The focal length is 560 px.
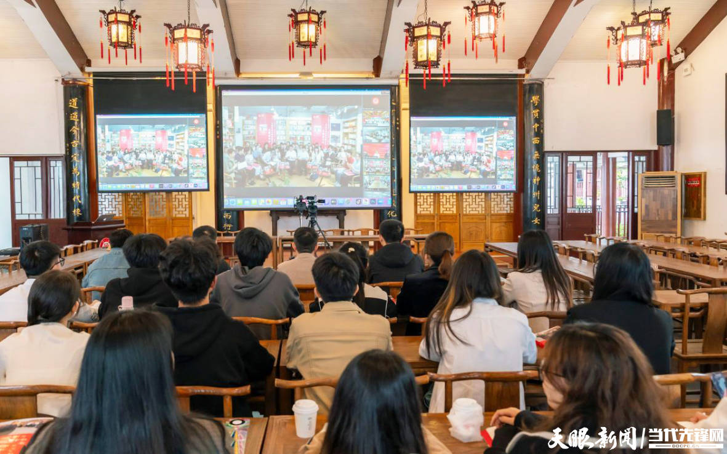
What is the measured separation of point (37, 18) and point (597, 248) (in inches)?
312

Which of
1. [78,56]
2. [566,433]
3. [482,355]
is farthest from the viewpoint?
[78,56]

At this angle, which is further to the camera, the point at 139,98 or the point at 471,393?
the point at 139,98

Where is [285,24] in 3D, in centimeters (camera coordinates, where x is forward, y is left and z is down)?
(864, 119, -309)

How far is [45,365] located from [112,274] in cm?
209

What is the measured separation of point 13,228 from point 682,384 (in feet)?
32.7

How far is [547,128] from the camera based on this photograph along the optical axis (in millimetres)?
9594

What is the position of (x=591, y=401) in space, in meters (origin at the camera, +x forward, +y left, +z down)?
(1.12, -0.45, 0.35)

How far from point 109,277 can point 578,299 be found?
12.7 ft

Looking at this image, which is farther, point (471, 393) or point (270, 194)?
point (270, 194)

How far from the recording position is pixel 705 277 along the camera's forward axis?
4.24m

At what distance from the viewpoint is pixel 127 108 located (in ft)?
28.8

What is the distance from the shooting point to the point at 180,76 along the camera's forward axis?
9.00m

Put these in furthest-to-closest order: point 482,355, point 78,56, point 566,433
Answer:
point 78,56, point 482,355, point 566,433

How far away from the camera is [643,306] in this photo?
2.15 m

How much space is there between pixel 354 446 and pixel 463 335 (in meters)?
1.08

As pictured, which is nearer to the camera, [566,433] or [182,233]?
[566,433]

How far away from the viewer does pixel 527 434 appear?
47.0 inches

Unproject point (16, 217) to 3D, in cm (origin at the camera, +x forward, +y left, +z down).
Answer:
(921, 565, -16)

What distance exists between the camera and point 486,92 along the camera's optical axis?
9203 millimetres

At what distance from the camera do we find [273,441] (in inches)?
60.7

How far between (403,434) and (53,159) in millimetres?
9634

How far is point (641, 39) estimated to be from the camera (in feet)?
23.5
